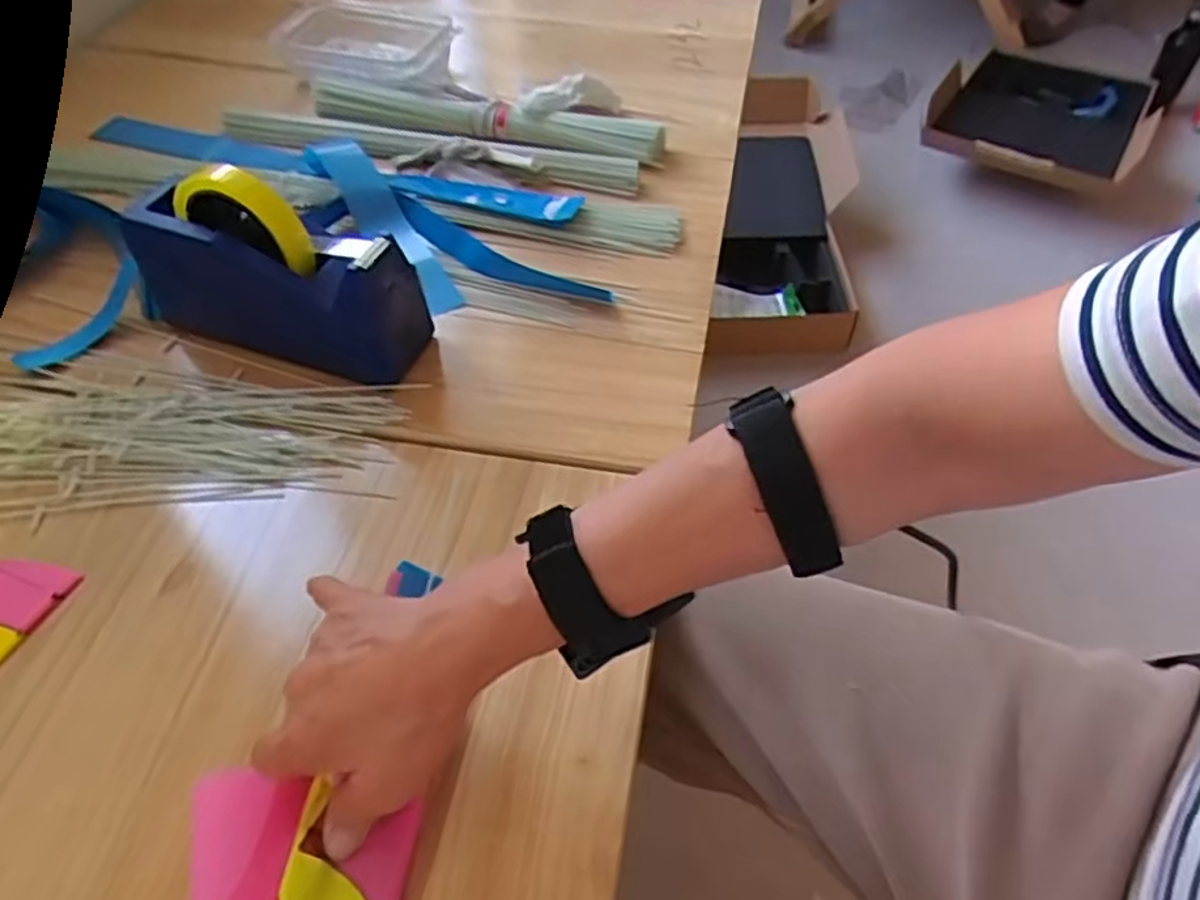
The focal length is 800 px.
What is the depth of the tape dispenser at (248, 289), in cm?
56.5
